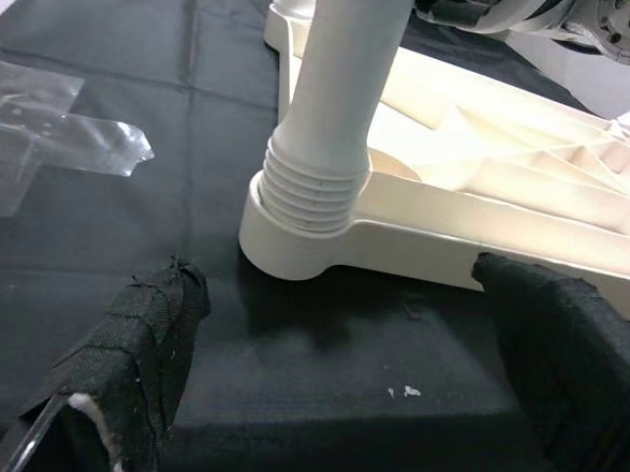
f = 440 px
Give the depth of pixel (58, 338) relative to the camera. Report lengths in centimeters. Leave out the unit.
15.4

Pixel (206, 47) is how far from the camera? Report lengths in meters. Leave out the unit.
0.388

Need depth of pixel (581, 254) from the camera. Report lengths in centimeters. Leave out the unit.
24.1

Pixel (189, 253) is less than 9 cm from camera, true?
No

